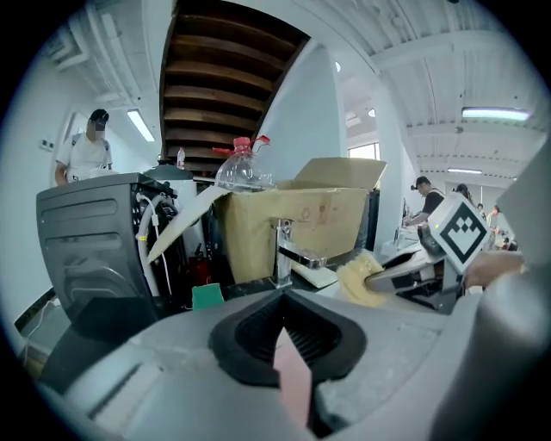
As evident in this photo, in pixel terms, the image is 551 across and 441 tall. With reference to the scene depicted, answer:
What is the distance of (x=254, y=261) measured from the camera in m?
0.332

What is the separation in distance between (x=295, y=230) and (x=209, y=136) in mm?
1902

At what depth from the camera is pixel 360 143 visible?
146.49 inches

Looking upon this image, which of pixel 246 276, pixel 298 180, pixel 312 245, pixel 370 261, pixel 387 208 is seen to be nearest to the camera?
pixel 370 261

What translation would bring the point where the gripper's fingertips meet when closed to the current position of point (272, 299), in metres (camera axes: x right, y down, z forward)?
(-0.012, 0.001, -0.025)

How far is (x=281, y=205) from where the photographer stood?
31.7 centimetres

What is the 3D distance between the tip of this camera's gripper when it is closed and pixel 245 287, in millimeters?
232

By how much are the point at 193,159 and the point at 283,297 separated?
7.675ft

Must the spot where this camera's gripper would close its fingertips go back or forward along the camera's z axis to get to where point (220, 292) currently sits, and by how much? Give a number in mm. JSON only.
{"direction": "forward", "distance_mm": 126}

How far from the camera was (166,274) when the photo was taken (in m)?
0.372

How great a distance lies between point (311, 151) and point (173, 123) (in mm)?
1715

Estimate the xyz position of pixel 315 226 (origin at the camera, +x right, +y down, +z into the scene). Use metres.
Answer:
(0.114, 0.010, 0.390)

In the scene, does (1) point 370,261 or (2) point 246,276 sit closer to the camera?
(1) point 370,261

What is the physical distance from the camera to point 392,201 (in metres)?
1.095

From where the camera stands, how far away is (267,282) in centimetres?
32.5

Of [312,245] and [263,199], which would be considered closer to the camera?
[263,199]

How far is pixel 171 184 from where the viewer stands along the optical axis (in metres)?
0.840

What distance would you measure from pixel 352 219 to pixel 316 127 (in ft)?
2.797

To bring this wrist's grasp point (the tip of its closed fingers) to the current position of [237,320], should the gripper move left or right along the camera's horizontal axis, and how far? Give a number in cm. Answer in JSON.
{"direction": "left", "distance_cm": 3.0}

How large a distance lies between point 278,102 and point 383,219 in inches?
73.76

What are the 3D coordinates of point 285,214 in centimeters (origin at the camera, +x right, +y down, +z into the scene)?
(1.8, -2.1, 33.1)

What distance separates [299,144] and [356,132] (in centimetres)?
439.6

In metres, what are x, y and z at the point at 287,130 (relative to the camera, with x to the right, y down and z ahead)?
(0.090, -0.975, 1.194)

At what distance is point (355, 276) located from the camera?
0.618 feet

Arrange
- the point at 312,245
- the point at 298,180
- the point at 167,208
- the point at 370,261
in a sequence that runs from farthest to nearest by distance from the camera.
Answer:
the point at 298,180, the point at 167,208, the point at 312,245, the point at 370,261

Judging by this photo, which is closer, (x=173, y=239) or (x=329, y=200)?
(x=173, y=239)

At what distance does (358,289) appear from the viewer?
0.590 feet
